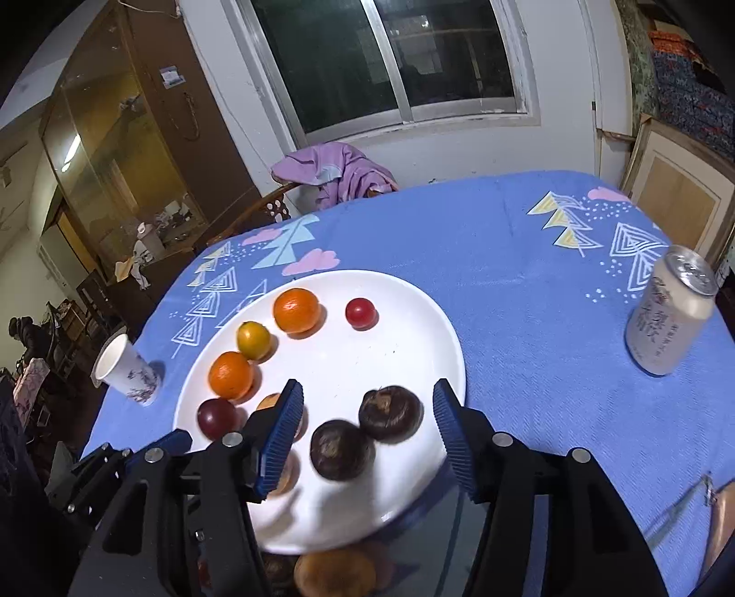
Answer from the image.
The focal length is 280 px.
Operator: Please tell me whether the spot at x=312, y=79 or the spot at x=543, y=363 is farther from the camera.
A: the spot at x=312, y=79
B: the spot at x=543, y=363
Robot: A
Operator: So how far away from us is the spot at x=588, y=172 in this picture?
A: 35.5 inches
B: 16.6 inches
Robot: A
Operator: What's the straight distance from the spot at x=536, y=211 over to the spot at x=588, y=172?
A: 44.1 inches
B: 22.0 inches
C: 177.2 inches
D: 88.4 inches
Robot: A
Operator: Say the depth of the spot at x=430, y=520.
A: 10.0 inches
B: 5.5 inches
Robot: B
